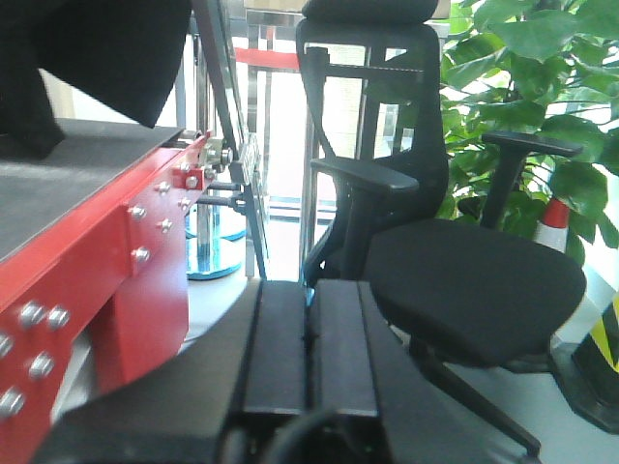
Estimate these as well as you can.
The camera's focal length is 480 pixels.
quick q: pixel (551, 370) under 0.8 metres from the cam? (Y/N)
N
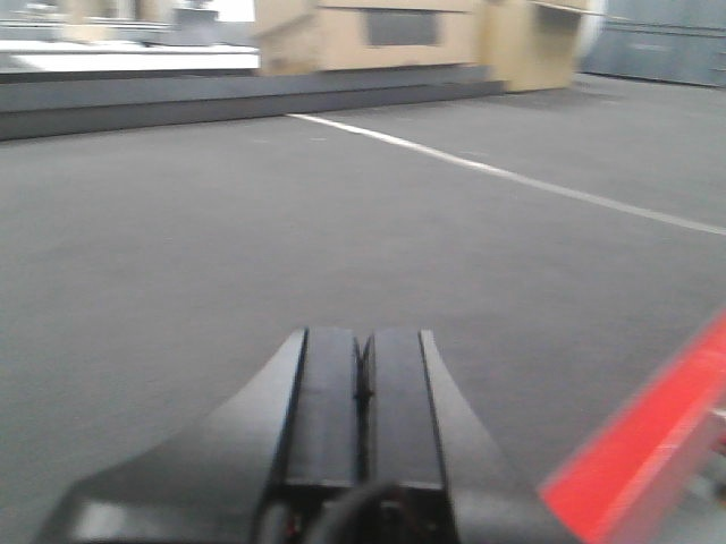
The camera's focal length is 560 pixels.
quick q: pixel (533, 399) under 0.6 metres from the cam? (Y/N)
Y
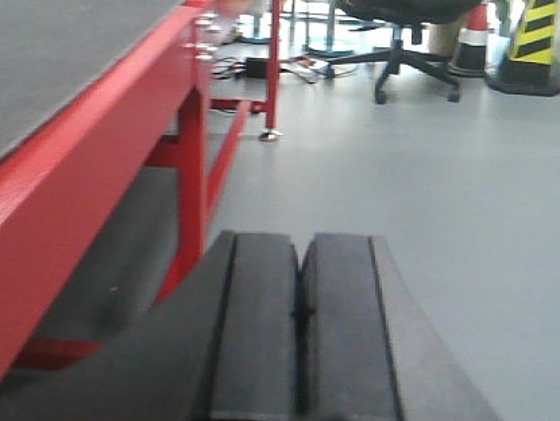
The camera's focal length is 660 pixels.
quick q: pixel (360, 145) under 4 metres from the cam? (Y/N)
Y
